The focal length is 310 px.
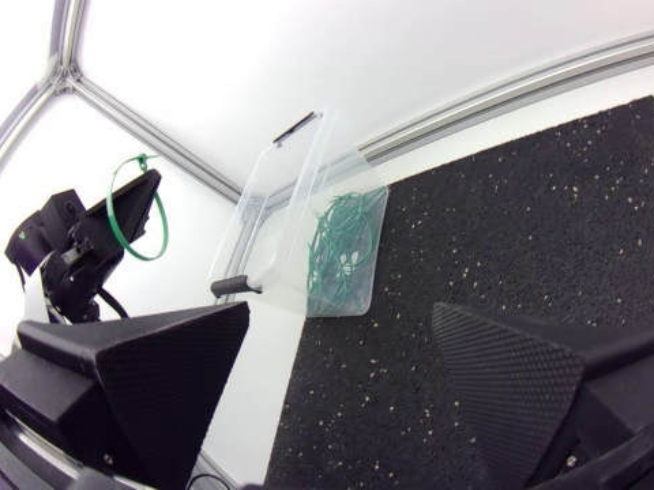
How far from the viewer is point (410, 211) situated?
45.3cm

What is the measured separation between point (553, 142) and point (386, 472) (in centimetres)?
45.3

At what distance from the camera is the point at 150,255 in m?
0.707

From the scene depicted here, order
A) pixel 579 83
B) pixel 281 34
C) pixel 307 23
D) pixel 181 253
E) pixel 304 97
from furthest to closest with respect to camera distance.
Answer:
1. pixel 181 253
2. pixel 304 97
3. pixel 281 34
4. pixel 307 23
5. pixel 579 83

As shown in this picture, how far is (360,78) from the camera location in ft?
1.597

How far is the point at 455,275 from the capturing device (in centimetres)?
34.5

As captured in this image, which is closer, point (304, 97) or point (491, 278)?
point (491, 278)

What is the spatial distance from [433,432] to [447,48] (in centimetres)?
52.5

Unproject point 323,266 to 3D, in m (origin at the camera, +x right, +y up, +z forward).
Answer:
(-0.004, -0.026, 0.382)

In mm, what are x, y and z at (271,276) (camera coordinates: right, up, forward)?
(-55, -32, 304)

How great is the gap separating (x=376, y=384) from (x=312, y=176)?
0.866 feet

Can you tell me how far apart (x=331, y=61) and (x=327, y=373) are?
0.504 metres

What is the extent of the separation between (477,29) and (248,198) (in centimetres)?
45.9

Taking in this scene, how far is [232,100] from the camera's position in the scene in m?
0.596

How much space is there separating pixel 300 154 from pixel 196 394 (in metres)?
0.506

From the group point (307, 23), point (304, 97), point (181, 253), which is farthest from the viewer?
point (181, 253)

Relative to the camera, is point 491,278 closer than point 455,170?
Yes

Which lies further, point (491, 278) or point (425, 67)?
point (425, 67)

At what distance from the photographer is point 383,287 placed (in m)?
0.424

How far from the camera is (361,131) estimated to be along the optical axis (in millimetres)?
598

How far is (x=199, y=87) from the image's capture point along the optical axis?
578 millimetres

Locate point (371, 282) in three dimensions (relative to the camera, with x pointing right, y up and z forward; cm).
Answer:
(6.3, -5.4, 44.0)

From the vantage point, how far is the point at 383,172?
22.93 inches
